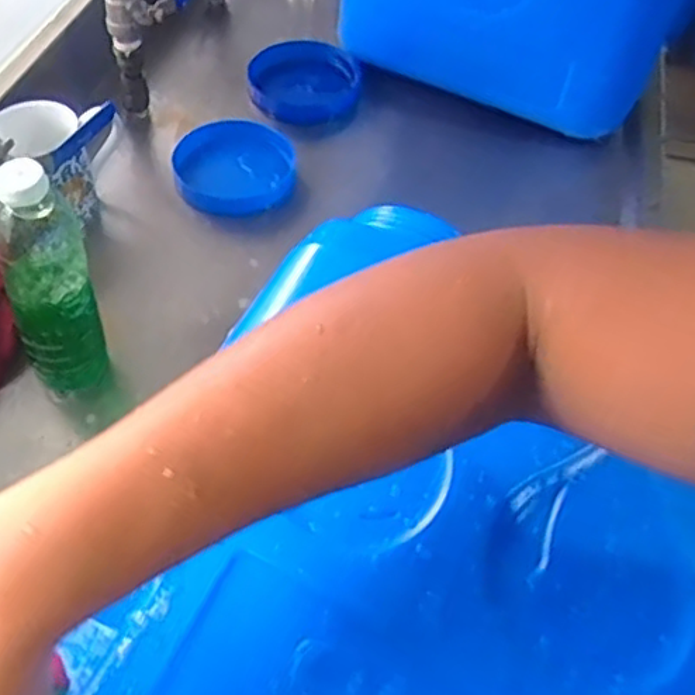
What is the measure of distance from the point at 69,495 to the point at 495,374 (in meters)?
0.154

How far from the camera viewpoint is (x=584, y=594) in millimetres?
387

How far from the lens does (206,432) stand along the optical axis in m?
0.289

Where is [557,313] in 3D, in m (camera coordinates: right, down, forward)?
(0.071, -0.014, 0.299)

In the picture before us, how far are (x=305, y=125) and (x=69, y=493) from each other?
2.115 feet

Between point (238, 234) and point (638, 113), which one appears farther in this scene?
point (638, 113)

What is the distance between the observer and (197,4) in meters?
0.966

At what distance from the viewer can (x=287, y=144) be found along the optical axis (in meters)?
0.809

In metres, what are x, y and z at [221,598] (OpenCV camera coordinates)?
(-0.057, 0.108, 0.373)

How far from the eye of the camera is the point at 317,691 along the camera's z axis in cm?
35.9

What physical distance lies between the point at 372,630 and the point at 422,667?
0.93 inches

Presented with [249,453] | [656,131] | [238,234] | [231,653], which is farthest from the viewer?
[656,131]

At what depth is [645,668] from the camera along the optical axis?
1.235 ft

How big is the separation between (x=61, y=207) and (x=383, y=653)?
0.347m

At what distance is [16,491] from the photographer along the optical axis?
0.280 m

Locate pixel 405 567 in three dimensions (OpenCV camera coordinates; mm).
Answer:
(23, 94, 387)

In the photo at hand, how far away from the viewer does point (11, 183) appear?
0.483 meters

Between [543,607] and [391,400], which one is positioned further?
[543,607]

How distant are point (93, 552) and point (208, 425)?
0.182 feet

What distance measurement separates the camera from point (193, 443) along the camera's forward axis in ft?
0.937

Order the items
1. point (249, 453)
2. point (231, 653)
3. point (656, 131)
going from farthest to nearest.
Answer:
point (656, 131) > point (231, 653) > point (249, 453)

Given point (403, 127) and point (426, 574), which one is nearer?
point (426, 574)
